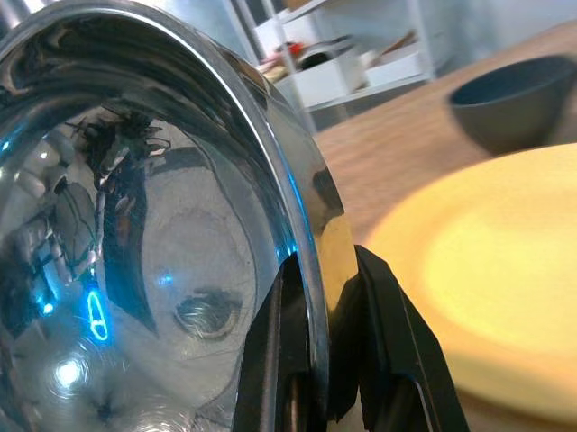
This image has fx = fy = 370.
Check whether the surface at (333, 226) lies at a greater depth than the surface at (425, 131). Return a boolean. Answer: False
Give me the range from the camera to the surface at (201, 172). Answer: 128 millimetres.
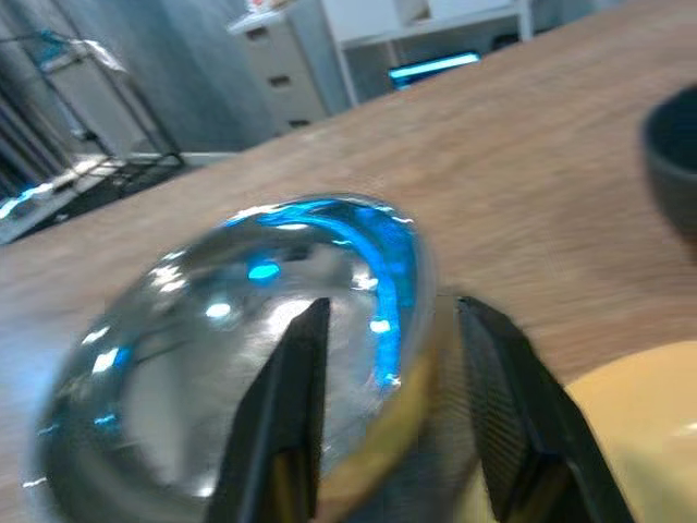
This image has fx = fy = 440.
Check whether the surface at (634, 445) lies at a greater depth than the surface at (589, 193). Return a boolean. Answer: False
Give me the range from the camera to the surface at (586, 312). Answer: 187 millimetres.
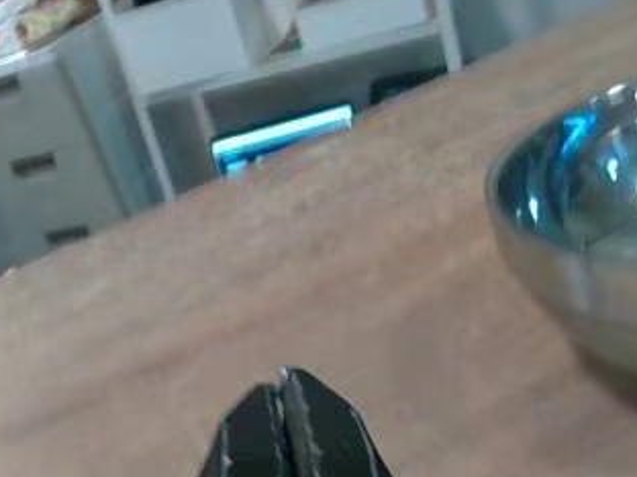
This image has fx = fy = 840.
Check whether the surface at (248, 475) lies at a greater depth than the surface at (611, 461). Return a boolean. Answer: False
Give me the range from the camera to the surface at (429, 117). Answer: 569 millimetres.
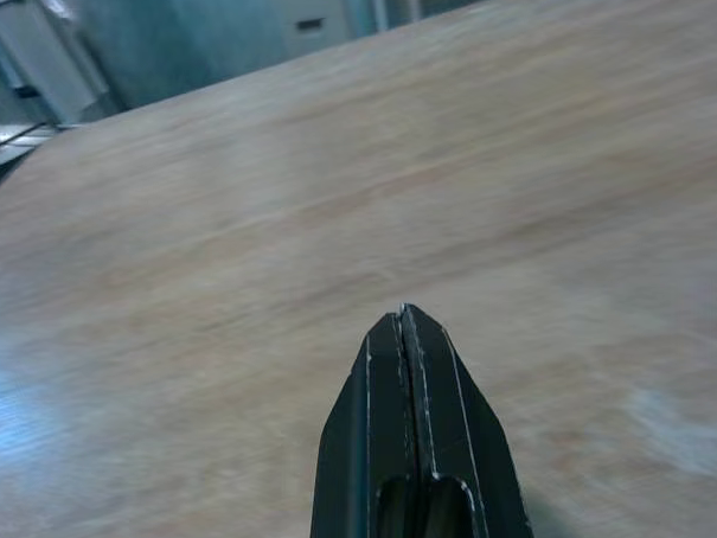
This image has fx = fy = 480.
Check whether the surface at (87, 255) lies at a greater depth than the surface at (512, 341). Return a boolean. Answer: True
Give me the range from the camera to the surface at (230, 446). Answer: 166 millimetres.
